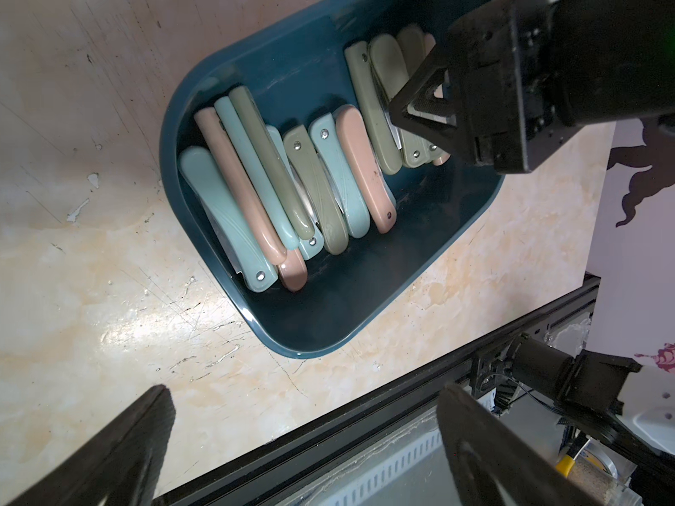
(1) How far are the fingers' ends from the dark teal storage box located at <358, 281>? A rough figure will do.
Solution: 12 cm
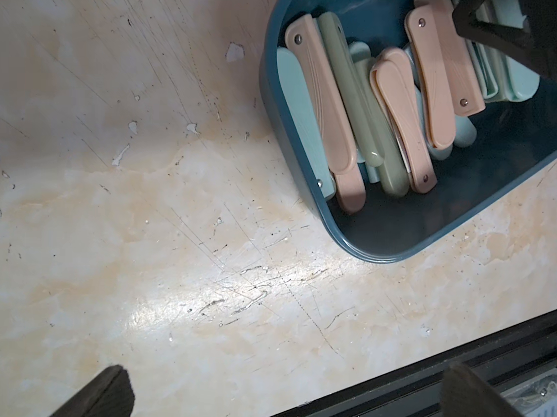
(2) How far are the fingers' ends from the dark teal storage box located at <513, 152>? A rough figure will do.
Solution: 25 cm
